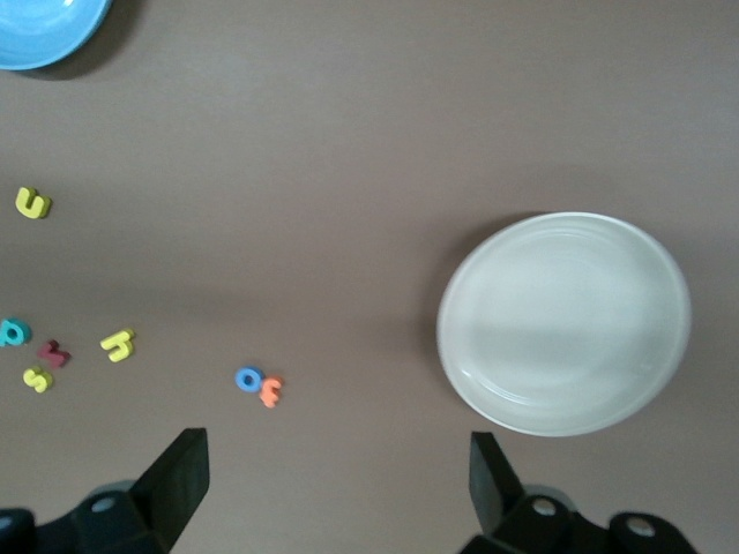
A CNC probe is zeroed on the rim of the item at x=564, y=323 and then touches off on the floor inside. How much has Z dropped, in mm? approx. 19 millimeters
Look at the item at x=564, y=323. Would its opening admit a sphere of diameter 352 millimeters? no
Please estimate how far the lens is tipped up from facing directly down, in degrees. approx. 17°
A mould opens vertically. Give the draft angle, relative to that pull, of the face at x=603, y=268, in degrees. approx. 81°
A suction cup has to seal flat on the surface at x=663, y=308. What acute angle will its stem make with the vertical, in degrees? approx. 30°
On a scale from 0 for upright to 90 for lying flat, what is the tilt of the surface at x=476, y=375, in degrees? approx. 67°
